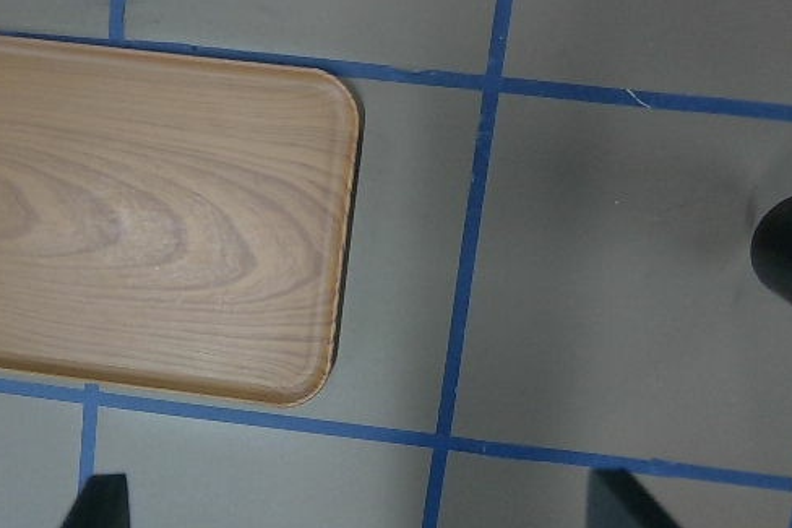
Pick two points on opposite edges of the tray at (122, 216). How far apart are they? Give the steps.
Real size ≈ 22.3 cm
Edge pixels: (94, 377), (129, 51)
Apparent size = √((129 − 94)² + (377 − 51)²) = 328 px
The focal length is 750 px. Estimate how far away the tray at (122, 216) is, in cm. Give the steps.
Distance = focal length × real size / apparent size = 750 × 22.3 / 328 = 51.0 cm
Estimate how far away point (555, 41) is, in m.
0.473
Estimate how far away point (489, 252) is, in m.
0.494
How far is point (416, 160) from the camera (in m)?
0.489
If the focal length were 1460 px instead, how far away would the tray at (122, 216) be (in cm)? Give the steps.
Distance = focal length × real size / apparent size = 1460 × 22.3 / 328 = 99.3 cm
